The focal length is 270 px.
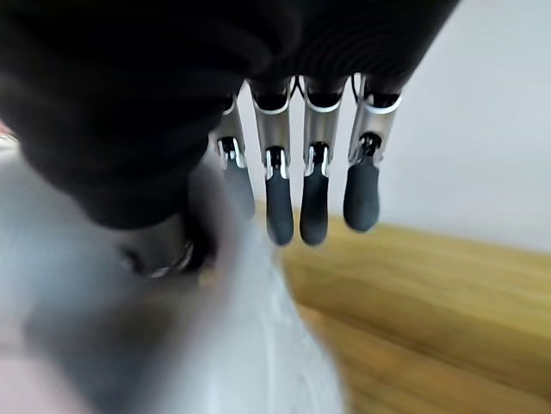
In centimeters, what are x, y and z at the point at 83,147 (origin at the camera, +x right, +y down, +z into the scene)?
(-4.1, -1.7, 6.1)

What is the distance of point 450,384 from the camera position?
13.9 centimetres

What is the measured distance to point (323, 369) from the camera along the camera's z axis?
0.343ft

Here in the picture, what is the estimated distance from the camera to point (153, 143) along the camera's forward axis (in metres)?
0.06

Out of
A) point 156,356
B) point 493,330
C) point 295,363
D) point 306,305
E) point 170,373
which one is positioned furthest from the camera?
point 306,305

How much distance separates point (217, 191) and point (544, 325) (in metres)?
0.19

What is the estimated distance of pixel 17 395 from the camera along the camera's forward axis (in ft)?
0.23

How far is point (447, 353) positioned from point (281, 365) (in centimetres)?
12.6

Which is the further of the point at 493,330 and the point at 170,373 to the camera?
the point at 493,330

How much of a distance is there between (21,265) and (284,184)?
13.9 cm

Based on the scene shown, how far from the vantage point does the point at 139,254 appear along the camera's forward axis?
0.228ft

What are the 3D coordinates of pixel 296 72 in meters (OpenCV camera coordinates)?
(0.008, -0.038, 0.069)

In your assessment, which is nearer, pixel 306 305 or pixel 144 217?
pixel 144 217

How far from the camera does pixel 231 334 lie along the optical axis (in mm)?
84

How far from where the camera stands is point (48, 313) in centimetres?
9.1

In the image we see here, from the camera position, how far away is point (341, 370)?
0.11 metres

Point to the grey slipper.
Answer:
(173, 346)
